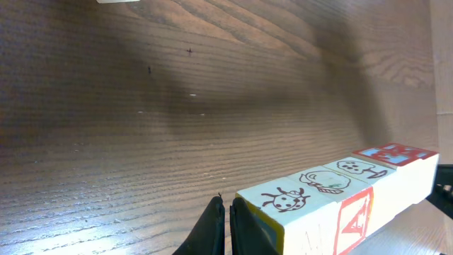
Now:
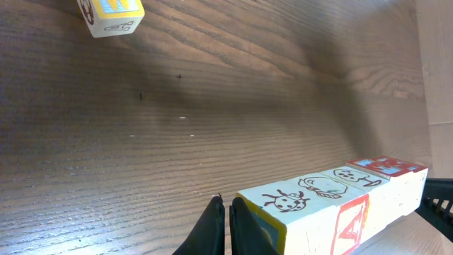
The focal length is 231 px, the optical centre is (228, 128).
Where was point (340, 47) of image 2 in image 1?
[353, 30]
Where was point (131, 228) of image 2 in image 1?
[139, 209]
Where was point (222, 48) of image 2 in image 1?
[234, 23]
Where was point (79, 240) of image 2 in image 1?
[85, 220]
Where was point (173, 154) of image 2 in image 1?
[183, 133]
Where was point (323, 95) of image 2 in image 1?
[335, 78]
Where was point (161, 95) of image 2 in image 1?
[171, 70]
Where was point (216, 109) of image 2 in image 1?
[227, 88]
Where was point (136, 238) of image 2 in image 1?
[144, 220]
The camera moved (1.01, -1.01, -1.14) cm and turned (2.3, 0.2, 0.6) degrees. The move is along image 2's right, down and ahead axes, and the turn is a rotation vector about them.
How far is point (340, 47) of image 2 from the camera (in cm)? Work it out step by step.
Match in image 1: (353, 30)
Lens distortion: small
With the camera's turn undone = (353, 30) rotated by (-2.3, -0.2, -0.6) degrees = (349, 40)
Disparity in x = 349 - 340 = 9 px, too small to triangulate
Estimated depth: about 38.8 cm
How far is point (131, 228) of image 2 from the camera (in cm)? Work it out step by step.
Match in image 1: (139, 209)
Lens distortion: small
With the camera's turn undone = (139, 209) rotated by (-2.3, -0.2, -0.6) degrees = (138, 221)
Disparity in x = 138 - 131 = 7 px, too small to triangulate
Estimated depth: about 16.7 cm
